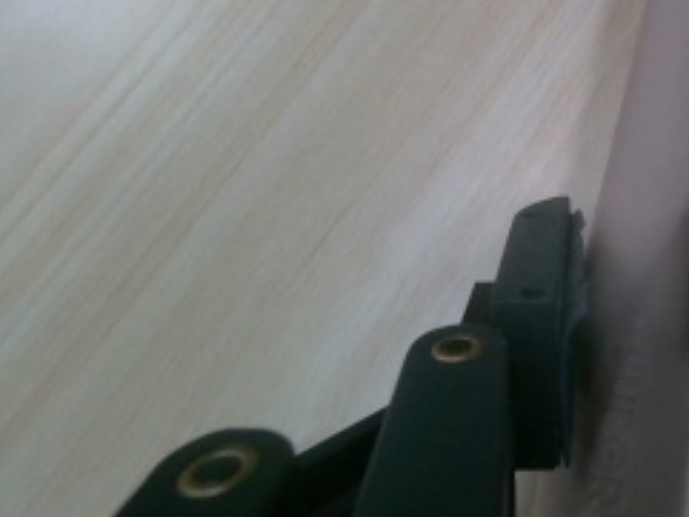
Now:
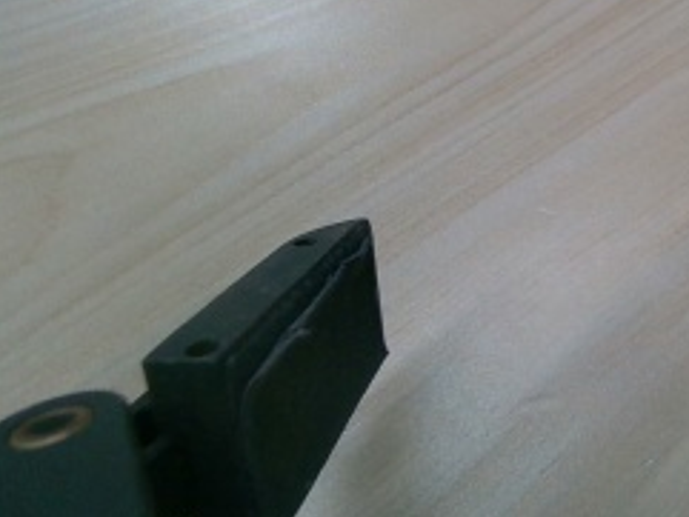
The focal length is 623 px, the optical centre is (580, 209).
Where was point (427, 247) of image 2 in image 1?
[141, 310]
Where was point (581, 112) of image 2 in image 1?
[284, 75]
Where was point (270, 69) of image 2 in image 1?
out of view
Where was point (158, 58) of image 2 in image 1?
out of view
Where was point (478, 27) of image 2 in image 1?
[133, 13]
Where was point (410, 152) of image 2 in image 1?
[91, 205]
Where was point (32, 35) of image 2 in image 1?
out of view
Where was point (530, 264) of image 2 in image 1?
[264, 283]
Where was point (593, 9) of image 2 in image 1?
out of view
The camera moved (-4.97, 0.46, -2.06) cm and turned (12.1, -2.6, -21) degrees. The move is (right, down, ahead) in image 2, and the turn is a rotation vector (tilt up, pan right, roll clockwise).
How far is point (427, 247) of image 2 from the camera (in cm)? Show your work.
Same point in image 1: (141, 310)
Lens distortion: small
Without the rotation = (141, 310) rotated by (-12.1, 2.6, 21) degrees = (139, 280)
Shift in x = 139 - 427 = -288 px
Pixels from centre = 139 - 580 = -441 px
Depth = (focal length * move right - pixels from centre * move ahead) / shift = (623 * (-4.97) - (-441) * (-2.06)) / (-288) = (-3096.31 - 908.46) / (-288) = -4004.77 / (-288) = 13.9 cm
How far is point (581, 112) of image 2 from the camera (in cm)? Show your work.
Same point in image 1: (284, 75)
Lens distortion: small
Without the rotation = (284, 75) rotated by (-12.1, 2.6, 21) degrees = (368, 121)
Shift in x = 368 - 581 = -213 px
Pixels from centre = 368 - 580 = -212 px
Depth = (focal length * move right - pixels from centre * move ahead) / shift = (623 * (-4.97) - (-212) * (-2.06)) / (-213) = (-3096.31 - 436.72) / (-213) = -3533.03 / (-213) = 16.6 cm
